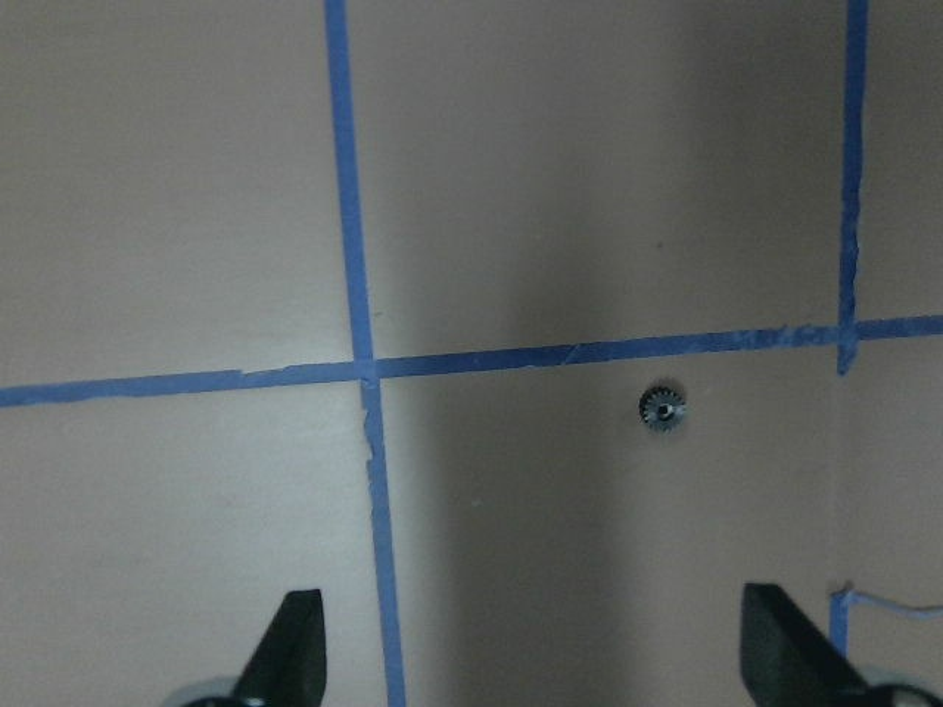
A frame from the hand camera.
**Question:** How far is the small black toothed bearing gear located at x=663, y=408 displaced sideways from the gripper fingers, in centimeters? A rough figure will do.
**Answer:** 8 cm to the right

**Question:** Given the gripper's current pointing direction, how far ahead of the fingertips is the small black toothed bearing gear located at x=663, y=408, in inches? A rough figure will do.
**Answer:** 8 in

